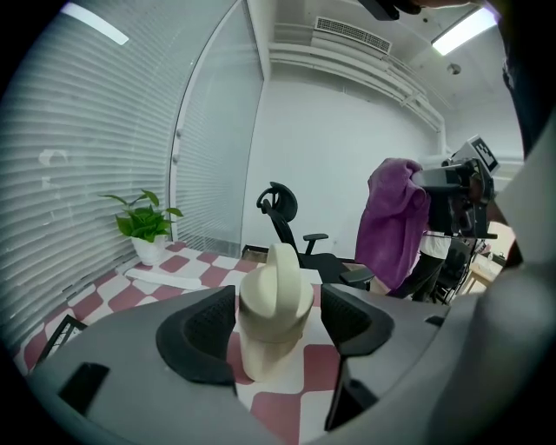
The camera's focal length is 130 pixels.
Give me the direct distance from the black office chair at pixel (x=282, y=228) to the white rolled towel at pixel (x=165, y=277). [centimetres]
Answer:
~40.9 centimetres
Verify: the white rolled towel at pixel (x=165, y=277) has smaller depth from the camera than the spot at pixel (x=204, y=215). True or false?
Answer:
True
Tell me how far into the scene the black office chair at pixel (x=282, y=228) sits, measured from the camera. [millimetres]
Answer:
The camera is 504 millimetres from the black office chair at pixel (x=282, y=228).
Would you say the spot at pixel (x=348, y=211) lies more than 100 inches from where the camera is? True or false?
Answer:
False
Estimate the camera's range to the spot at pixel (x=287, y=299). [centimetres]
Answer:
6.1 centimetres, roughly.
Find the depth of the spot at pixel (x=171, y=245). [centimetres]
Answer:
That's 41.1 centimetres.
